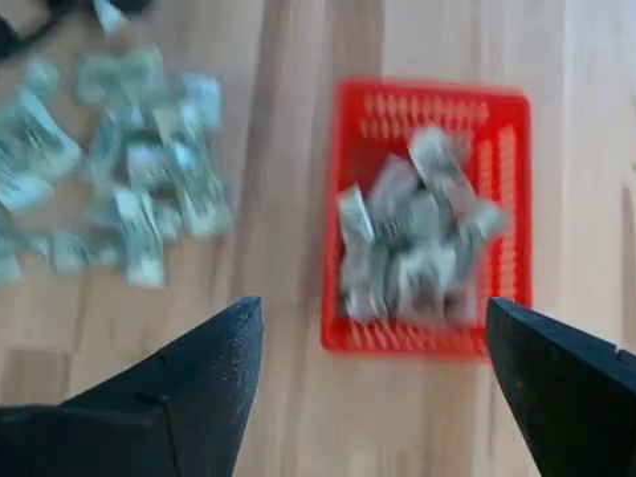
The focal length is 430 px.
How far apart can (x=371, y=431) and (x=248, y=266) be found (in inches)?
5.18

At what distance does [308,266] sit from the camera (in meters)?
0.284

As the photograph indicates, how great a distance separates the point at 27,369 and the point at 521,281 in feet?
0.990

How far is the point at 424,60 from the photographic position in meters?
0.306

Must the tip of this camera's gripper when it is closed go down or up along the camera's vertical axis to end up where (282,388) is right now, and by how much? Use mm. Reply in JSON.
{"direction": "down", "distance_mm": 77}

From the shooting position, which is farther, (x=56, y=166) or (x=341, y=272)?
(x=56, y=166)

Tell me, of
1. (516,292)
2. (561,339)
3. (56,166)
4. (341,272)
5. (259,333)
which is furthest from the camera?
(56,166)

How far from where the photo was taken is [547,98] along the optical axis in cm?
30.3

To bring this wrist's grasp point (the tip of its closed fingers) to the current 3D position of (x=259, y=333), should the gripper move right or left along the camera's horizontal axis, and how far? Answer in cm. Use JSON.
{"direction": "left", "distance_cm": 3.0}

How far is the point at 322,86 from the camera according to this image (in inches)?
11.87

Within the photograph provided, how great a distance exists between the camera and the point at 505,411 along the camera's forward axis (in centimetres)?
27.3

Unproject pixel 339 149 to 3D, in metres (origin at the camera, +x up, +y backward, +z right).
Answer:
(0.049, -0.235, 0.012)

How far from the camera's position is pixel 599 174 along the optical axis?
0.296m

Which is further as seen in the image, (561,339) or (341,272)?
(341,272)

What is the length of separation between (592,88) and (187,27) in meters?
0.296

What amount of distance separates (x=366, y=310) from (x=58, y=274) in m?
0.197

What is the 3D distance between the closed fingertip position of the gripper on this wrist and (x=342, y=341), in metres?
0.133

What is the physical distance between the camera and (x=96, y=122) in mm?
294

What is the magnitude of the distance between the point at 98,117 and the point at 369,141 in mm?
183

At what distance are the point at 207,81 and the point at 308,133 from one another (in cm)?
7.8

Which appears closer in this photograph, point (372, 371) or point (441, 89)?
point (441, 89)

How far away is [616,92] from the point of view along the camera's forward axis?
0.999 feet

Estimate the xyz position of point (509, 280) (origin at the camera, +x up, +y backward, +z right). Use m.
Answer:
(-0.024, -0.242, 0.110)

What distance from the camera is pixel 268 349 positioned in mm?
277

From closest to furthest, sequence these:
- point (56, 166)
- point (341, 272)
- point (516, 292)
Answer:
point (516, 292), point (341, 272), point (56, 166)

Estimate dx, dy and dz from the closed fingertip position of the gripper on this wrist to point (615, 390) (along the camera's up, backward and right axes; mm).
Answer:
(-4, 47, 29)

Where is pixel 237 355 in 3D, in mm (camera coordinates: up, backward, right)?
(-23, -86, -16)
